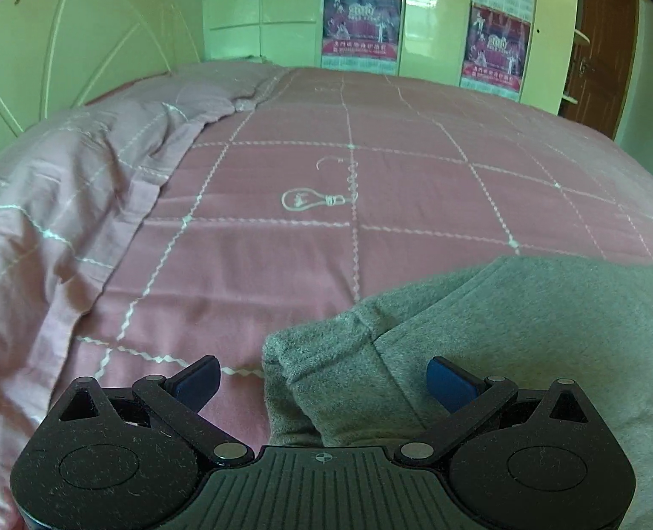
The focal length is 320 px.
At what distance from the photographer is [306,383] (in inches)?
5.03

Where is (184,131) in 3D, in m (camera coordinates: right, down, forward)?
(-0.194, -0.188, 0.386)

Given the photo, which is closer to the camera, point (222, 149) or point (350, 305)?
point (350, 305)

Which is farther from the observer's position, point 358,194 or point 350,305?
point 358,194

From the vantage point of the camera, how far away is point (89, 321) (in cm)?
17.1

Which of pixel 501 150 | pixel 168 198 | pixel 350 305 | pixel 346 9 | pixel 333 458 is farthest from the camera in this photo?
pixel 346 9

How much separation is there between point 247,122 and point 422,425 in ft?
1.461

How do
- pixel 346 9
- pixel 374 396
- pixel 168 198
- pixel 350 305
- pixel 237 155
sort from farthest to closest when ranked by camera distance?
pixel 346 9
pixel 237 155
pixel 168 198
pixel 350 305
pixel 374 396

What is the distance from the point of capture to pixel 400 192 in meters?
0.303

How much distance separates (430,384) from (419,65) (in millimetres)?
1737

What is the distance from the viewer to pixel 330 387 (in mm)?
127

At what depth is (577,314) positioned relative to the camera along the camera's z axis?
175mm

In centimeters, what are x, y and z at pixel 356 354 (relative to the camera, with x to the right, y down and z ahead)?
(1.3, 4.0, 14.1)

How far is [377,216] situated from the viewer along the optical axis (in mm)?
274

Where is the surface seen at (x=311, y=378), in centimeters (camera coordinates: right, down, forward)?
(-0.6, 4.8, 13.0)

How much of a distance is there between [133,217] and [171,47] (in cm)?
109.8

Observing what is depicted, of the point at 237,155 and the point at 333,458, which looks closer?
the point at 333,458

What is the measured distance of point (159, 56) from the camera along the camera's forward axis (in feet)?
2.761

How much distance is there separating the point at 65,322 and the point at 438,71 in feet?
5.968

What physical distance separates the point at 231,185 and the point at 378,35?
151.5 cm

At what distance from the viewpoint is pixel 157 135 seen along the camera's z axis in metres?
0.354

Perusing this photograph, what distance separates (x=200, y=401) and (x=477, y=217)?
27.9 cm

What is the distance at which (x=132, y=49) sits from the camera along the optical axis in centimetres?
67.3
